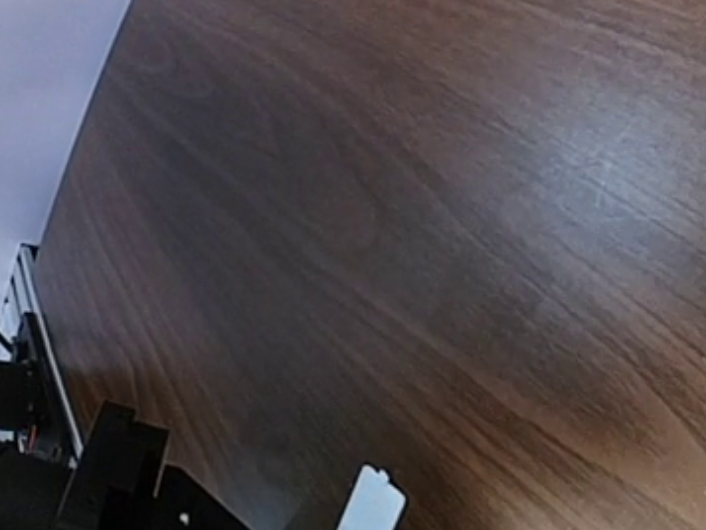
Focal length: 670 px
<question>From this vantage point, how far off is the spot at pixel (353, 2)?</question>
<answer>The z-distance from the camera to the spot at pixel (353, 2) is 12.0 inches.</answer>
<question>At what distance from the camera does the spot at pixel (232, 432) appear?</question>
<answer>Along the camera's viewing axis, the spot at pixel (232, 432) is 12.4 inches out.</answer>
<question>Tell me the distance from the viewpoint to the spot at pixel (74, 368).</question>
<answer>The range from the camera to the spot at pixel (74, 368) is 19.8 inches.</answer>
